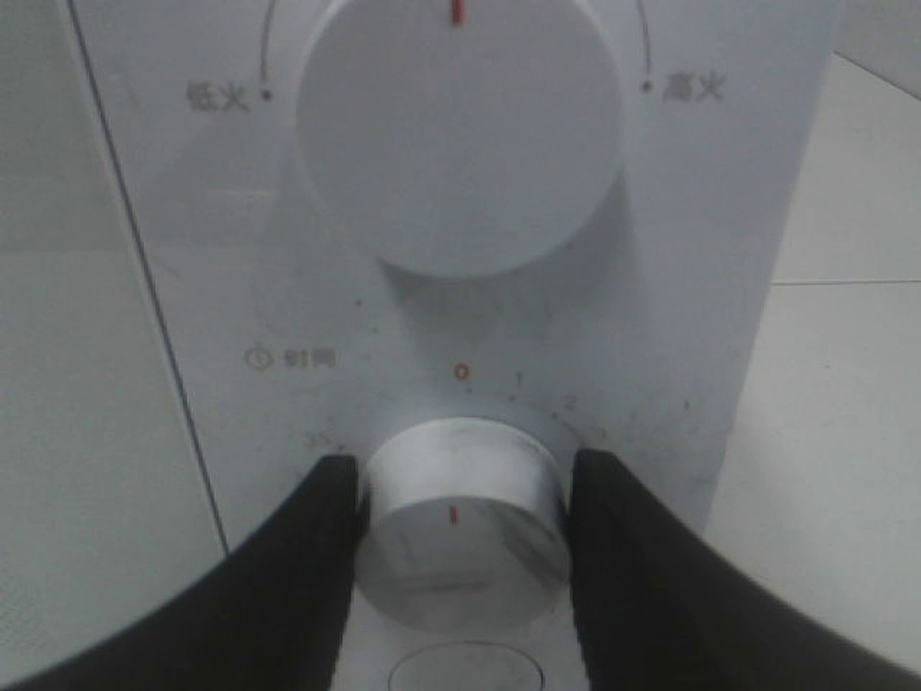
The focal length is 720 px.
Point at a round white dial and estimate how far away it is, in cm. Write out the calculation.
Pixel: (456, 136)
Edge pixels: (291, 140), (620, 140)
Size in the image = 620 - 291 = 329 px
Actual size ≈ 3.6 cm
Depth = focal length * actual size / size in the image = 720 * 3.6 / 329 = 7.9 cm
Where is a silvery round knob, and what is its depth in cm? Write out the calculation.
Pixel: (456, 527)
Edge pixels: (463, 418), (463, 632)
Size in the image = 632 - 418 = 214 px
Actual size ≈ 3.7 cm
Depth = focal length * actual size / size in the image = 720 * 3.7 / 214 = 12.4 cm
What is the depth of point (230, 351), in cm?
11.6
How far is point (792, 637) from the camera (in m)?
0.07
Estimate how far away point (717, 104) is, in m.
0.09
